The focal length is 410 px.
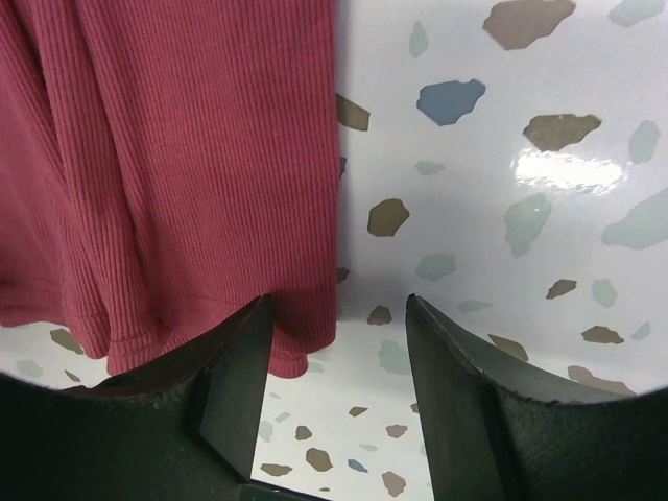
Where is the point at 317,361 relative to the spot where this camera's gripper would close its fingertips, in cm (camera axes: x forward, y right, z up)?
(3.2, -0.9, -2.8)

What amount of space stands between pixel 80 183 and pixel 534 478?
0.495 feet

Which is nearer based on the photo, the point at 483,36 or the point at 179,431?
the point at 179,431

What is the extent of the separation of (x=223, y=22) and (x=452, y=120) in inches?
2.81

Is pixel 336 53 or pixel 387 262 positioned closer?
pixel 336 53

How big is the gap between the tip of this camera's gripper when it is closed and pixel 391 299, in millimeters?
21

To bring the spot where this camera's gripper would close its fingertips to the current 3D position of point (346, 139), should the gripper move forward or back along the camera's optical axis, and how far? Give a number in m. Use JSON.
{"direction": "back", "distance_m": 0.019}

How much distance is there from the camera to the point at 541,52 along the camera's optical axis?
0.353ft

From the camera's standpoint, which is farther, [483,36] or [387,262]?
[387,262]

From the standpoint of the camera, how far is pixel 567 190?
0.404ft

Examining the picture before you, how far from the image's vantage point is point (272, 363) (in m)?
0.172

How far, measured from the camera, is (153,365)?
3.33 inches

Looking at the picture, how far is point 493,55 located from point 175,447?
0.385 ft

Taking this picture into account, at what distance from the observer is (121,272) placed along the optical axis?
0.153m

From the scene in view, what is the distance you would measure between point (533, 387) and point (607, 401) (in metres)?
0.028

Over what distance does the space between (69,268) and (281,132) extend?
100mm

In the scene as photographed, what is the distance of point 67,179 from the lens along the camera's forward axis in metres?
0.137

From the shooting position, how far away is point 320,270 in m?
0.148

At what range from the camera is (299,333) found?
0.161 meters

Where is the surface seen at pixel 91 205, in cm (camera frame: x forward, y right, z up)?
(14.1, -8.7, 1.8)

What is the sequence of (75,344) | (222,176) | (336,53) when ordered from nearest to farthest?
(336,53) < (222,176) < (75,344)

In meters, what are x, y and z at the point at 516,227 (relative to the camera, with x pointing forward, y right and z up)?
(0.132, 0.056, 0.010)

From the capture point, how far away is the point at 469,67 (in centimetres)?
11.3

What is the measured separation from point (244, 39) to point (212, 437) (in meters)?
0.104

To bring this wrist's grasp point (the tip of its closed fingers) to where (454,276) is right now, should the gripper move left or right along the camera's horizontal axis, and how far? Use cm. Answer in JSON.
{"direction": "right", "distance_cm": 4.1}

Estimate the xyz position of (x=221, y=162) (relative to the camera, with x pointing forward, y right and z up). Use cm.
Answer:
(13.7, -4.0, 3.2)

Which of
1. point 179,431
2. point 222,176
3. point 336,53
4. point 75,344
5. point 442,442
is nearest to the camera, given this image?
point 179,431
